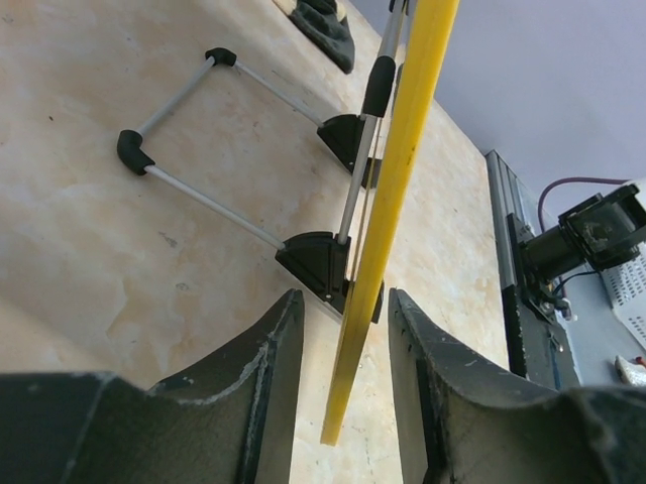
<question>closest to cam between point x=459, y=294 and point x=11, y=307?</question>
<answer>point x=11, y=307</answer>
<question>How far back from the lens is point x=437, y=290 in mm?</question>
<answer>386 mm</answer>
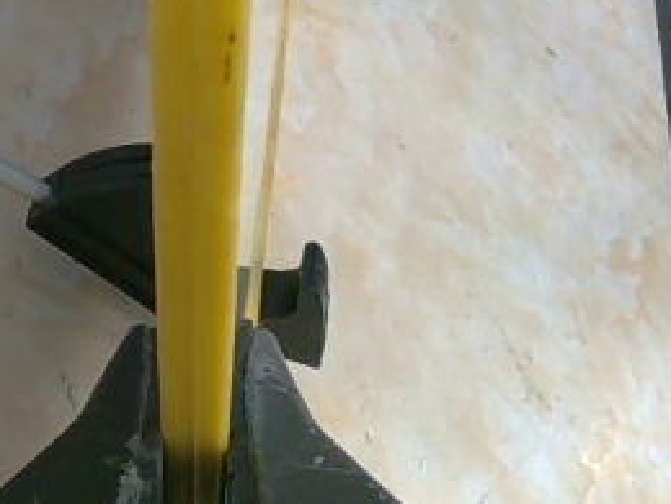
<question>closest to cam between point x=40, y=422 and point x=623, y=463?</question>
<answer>point x=40, y=422</answer>
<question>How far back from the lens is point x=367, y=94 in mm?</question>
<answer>378 mm</answer>
